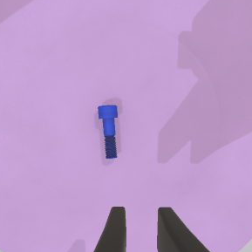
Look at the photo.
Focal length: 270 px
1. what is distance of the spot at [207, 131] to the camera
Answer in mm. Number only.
185
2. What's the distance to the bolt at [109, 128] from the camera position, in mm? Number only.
173
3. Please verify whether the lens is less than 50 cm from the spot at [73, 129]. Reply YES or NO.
YES.
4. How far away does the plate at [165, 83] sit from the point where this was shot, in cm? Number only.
18
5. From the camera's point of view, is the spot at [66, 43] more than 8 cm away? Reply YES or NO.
YES.
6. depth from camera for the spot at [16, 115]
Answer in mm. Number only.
179
